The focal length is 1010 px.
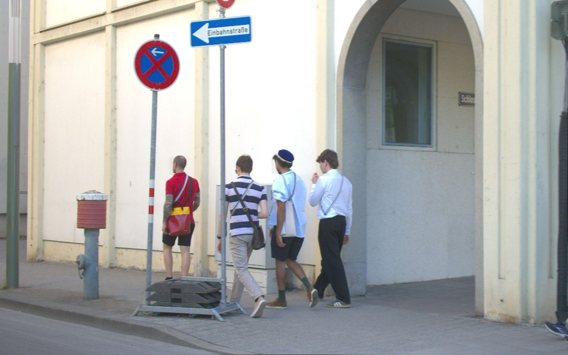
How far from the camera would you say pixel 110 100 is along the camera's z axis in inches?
691

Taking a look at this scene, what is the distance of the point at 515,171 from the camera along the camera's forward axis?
33.9ft

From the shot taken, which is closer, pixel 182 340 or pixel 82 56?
pixel 182 340

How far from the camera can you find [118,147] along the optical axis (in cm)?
1708

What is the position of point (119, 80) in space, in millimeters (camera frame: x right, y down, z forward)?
(-2736, -1560, 17069)

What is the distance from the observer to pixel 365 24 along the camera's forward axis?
12332 millimetres

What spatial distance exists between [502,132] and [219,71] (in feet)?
18.3

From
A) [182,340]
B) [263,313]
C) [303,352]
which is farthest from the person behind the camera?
[263,313]

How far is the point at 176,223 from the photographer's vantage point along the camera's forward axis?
44.5 ft

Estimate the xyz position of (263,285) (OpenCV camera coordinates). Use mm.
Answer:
(-206, 1206, 11053)

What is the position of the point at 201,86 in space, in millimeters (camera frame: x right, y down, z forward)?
(-1211, -1299, 15173)

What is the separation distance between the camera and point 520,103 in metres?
10.3

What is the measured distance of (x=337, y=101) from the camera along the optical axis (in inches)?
499

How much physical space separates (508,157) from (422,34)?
160 inches

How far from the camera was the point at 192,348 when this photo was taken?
1005cm

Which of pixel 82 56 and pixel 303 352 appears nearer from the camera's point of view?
pixel 303 352

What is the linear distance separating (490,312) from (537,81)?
2.47 m

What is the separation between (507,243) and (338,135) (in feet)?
9.85

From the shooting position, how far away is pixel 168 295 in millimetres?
13264

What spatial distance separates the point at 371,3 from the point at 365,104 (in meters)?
1.24

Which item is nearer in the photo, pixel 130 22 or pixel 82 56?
pixel 130 22

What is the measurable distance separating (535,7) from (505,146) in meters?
1.44

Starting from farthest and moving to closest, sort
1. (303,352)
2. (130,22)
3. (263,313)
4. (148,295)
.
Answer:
(130,22)
(148,295)
(263,313)
(303,352)
